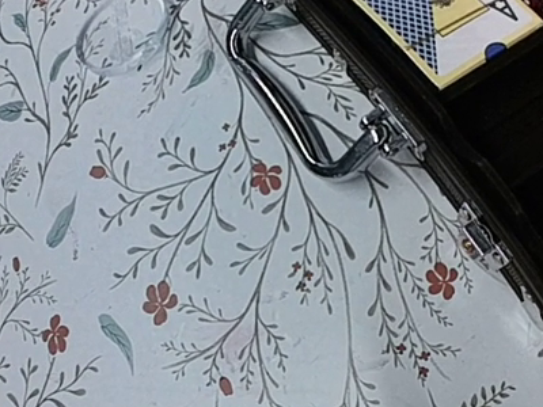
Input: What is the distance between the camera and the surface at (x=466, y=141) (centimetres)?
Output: 15.6 cm.
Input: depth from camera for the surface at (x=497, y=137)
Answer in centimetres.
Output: 16.6 cm.
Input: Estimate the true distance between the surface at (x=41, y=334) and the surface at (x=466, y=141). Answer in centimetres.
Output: 21.7 cm.
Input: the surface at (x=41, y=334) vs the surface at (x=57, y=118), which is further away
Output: The surface at (x=57, y=118).
